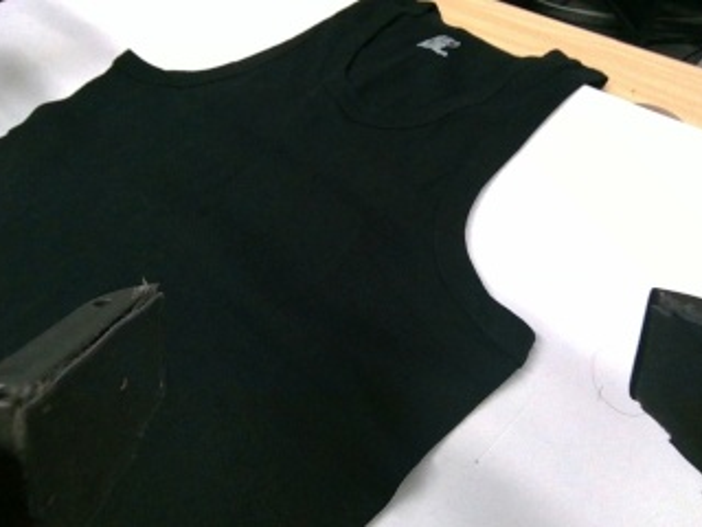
Q: depth from camera for the collar at (x=439, y=45)
A: Its depth is about 13.8 in.
Q: The point at (x=661, y=38) — depth?
A: The camera is 54.0 in from the point at (x=661, y=38).
Q: Which is at a greater distance from the camera, the point at (x=332, y=167) or the point at (x=358, y=310)?
A: The point at (x=332, y=167) lies farther out.
Q: Does the point at (x=42, y=31) appear deeper in the image than the point at (x=306, y=464)? True or false?
A: True
Q: Find the depth of the point at (x=290, y=62).
A: Looks like 14.0 in.
Q: How far into the scene is the point at (x=499, y=93), counting from the camera?
A: Around 12.3 in.
Q: If I drew a straight line from the collar at (x=439, y=45) to the point at (x=290, y=62), how long would it be?
A: 4.4 in
